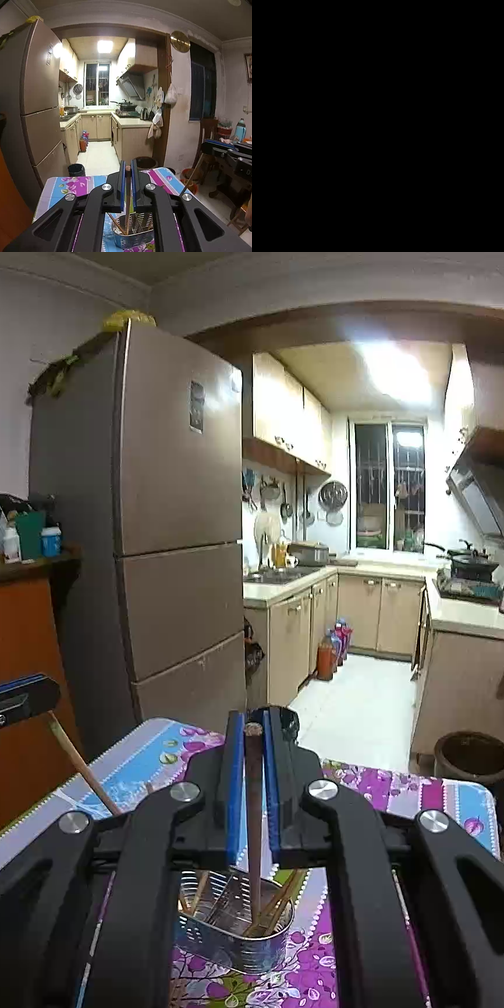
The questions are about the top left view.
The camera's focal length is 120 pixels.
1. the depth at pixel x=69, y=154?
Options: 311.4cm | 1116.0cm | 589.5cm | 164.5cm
164.5cm
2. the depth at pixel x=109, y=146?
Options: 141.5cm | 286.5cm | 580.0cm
286.5cm
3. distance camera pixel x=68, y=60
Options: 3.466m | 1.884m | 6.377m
1.884m
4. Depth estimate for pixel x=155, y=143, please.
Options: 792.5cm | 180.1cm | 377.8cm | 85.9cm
180.1cm
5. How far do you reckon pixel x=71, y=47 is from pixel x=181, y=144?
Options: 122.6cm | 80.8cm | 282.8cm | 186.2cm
282.8cm
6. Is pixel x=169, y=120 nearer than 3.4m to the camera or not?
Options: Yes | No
Yes
